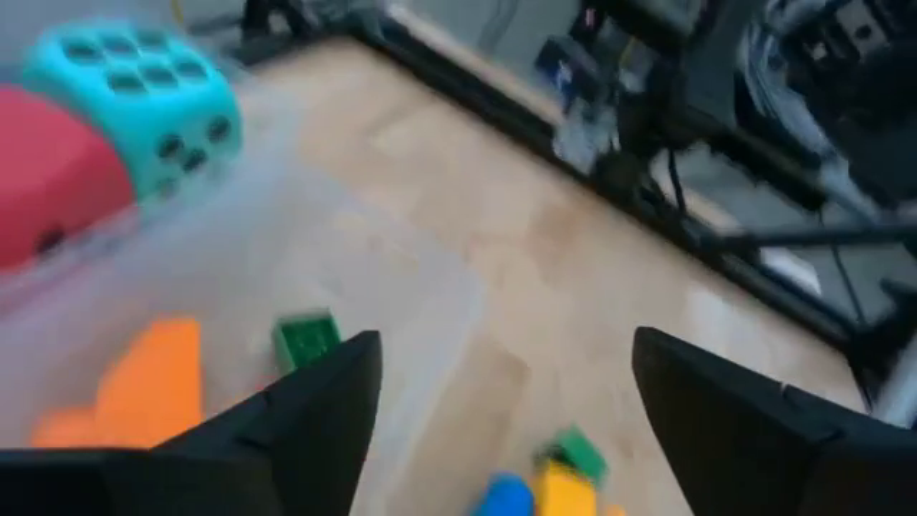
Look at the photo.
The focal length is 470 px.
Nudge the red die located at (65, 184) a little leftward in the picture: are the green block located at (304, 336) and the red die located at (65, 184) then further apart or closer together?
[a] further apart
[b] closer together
a
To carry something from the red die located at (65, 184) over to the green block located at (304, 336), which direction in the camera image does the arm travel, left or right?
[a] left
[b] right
b
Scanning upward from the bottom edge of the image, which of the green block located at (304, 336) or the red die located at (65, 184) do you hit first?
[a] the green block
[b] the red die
a
